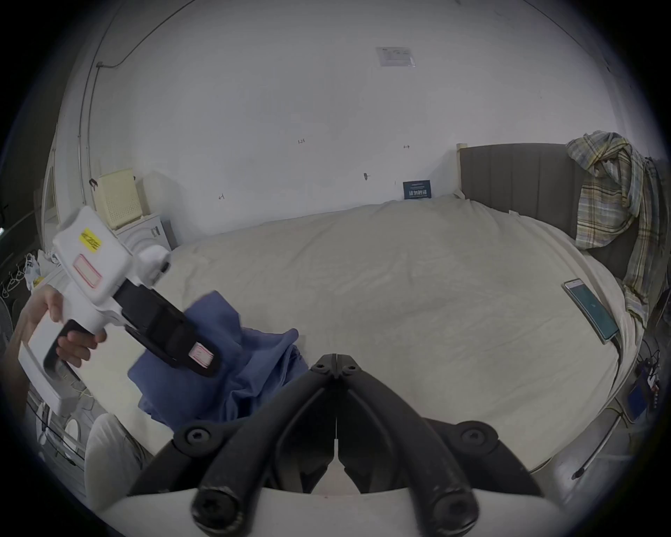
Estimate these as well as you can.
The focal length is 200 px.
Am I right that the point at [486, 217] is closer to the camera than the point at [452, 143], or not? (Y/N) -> Y
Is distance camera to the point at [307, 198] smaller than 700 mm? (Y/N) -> N
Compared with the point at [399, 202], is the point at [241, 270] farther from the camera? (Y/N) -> N
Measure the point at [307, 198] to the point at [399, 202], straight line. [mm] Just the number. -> 550
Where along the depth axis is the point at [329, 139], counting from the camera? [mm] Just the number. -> 997
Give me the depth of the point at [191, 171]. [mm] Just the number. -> 1099
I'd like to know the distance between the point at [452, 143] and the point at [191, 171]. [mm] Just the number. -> 1779
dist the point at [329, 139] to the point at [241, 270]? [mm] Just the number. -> 910
